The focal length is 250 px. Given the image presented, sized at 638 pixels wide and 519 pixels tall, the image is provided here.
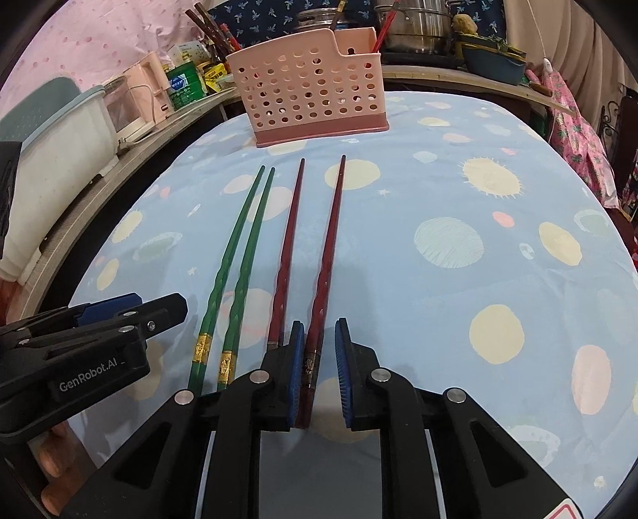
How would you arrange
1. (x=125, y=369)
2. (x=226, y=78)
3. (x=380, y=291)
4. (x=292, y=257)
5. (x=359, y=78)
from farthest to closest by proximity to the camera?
(x=226, y=78) → (x=359, y=78) → (x=292, y=257) → (x=380, y=291) → (x=125, y=369)

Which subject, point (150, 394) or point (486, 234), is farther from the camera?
point (486, 234)

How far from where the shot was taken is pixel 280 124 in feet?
0.922

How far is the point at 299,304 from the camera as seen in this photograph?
143 millimetres

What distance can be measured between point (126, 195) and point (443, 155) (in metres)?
0.487

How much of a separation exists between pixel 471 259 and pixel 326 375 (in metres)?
0.112

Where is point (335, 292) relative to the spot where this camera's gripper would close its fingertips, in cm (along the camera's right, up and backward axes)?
(0.8, 2.3, -1.4)

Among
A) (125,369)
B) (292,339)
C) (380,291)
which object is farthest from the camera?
(380,291)

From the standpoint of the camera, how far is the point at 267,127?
0.940 ft

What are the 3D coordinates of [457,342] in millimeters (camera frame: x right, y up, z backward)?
(70, -38, -109)

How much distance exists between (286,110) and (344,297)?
0.254m

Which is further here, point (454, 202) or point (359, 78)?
point (359, 78)

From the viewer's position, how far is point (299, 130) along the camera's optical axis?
285 mm

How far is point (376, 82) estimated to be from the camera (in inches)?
8.90

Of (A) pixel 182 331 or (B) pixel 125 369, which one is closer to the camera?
(B) pixel 125 369

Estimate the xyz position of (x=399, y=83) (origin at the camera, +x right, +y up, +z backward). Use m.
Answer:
(0.212, 0.494, -0.501)

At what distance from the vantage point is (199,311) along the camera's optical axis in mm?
155

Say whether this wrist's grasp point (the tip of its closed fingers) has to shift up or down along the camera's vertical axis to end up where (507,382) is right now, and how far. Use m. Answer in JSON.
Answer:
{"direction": "down", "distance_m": 0.021}

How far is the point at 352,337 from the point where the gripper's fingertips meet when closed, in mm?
16

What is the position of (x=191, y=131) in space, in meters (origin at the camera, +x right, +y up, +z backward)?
(-0.302, 0.320, -0.459)

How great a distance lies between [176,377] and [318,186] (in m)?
0.190

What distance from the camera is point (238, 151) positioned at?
0.322m

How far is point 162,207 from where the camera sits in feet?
0.888

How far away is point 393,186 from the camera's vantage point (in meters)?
0.195

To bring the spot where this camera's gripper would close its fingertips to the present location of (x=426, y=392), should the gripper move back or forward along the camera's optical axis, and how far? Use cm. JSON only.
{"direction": "back", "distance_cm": 5.7}

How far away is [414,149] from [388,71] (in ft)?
1.541

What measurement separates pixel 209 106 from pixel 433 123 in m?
0.508
